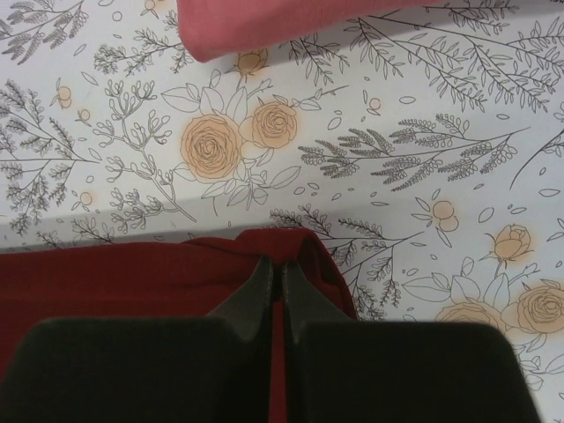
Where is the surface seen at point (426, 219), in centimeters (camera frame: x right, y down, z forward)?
(7.9, 0.2, 18.7)

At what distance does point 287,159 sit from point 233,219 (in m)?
0.049

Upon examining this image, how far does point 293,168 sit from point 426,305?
10.8cm

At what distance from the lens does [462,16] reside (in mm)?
170

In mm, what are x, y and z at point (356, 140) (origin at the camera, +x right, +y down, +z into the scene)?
(41, -41, 190)

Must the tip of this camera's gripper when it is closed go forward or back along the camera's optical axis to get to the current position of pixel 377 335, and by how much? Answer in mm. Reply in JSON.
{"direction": "back", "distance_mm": 116}

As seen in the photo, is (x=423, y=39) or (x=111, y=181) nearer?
(x=423, y=39)

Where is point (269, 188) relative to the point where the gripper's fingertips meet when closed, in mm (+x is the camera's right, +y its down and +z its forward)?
(-6, -35, 54)

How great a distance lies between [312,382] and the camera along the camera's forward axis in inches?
1.23

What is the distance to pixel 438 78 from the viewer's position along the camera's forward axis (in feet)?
0.579

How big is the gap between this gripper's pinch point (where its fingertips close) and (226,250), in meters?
0.056

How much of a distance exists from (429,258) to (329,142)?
3.34 inches

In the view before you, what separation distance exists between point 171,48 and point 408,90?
0.454 ft

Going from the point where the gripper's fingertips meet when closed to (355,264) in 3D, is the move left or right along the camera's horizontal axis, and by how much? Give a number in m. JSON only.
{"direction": "right", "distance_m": 0.043}

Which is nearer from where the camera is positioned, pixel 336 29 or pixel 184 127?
pixel 336 29

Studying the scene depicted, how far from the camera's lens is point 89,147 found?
22.6 cm

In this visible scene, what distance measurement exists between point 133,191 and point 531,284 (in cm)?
23.8

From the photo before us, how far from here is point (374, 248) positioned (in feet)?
0.642

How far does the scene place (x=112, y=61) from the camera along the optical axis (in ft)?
0.701

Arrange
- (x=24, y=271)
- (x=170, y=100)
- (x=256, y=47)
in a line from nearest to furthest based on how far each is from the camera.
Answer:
(x=256, y=47)
(x=170, y=100)
(x=24, y=271)

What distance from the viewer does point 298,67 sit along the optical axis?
0.191 meters

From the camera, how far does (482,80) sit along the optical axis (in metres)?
0.173

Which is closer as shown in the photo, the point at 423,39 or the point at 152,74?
the point at 423,39

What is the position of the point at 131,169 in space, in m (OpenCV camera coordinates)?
(-0.097, -0.029, 0.221)

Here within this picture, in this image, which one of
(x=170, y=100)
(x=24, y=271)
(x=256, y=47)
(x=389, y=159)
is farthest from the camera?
(x=24, y=271)

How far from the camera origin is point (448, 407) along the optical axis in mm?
29

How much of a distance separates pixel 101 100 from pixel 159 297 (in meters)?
0.130
